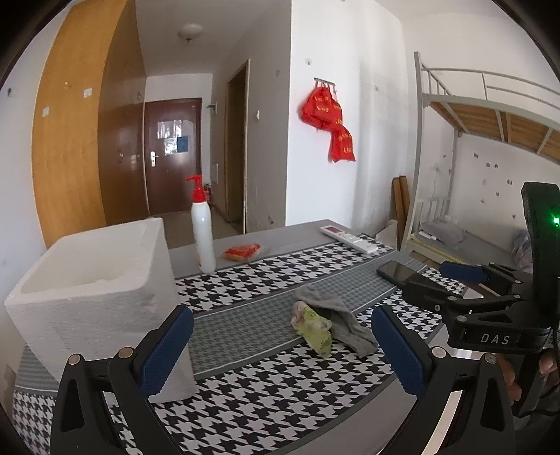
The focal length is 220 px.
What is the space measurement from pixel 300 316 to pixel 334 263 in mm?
223

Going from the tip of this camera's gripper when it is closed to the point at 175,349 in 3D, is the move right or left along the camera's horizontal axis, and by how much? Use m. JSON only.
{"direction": "left", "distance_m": 0.049}

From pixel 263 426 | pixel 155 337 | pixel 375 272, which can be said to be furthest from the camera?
pixel 375 272

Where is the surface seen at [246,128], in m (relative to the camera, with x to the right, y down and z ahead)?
(-0.350, -1.148, 1.908)

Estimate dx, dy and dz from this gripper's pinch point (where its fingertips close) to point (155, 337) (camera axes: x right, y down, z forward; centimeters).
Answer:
(-5.3, 0.5, -5.7)

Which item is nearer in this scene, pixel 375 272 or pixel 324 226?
pixel 375 272

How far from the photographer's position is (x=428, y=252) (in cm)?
124.6

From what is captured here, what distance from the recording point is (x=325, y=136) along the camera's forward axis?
1.463 m

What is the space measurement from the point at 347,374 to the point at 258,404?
113 mm

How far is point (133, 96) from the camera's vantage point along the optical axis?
1649mm

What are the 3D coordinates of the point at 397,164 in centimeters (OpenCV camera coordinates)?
(126.9, -86.7, 200.9)

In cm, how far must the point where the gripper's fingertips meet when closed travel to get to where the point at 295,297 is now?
24.4

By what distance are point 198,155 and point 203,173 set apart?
0.331 metres

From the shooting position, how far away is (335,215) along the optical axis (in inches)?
71.27

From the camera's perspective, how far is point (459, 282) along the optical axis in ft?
1.278

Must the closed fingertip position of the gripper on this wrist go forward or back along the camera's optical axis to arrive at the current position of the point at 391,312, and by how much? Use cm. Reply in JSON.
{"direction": "back", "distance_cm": 3.8}

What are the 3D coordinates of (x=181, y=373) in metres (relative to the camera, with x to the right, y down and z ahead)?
(-0.096, 0.125, 0.164)

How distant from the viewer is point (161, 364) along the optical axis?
0.224ft

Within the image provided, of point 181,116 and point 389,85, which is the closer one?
point 389,85

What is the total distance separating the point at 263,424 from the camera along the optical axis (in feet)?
0.535

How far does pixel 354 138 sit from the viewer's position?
160.1cm

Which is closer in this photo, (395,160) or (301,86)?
(301,86)

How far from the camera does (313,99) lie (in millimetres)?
1224

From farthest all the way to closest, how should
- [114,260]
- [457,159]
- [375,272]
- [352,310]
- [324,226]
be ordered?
[457,159]
[324,226]
[375,272]
[352,310]
[114,260]

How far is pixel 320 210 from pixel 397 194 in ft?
3.586

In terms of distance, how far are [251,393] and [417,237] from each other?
1.558 metres

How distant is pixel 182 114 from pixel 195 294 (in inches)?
147.19
